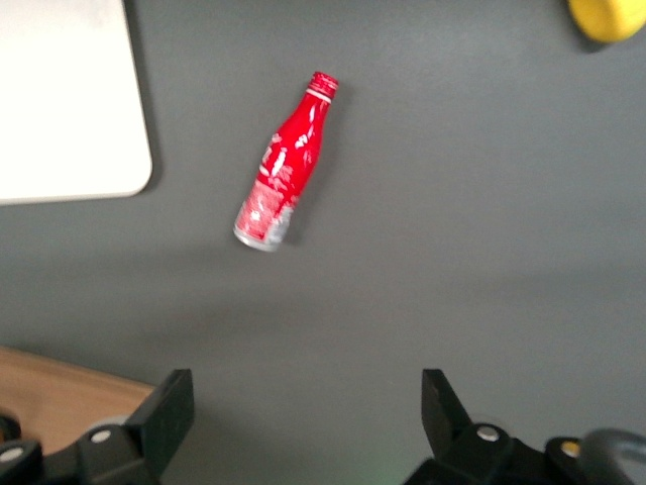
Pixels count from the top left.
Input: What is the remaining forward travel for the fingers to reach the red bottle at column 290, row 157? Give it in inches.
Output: 9.3 in ahead.
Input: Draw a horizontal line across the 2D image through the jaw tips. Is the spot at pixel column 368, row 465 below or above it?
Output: In the 2D image, the spot at pixel column 368, row 465 is below the jaw tips.
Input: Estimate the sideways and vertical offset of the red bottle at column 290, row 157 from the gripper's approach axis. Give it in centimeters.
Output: Move 2.8 cm left and 10.7 cm up.
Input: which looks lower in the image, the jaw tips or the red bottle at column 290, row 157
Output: In the image, the jaw tips appear lower than the red bottle at column 290, row 157.
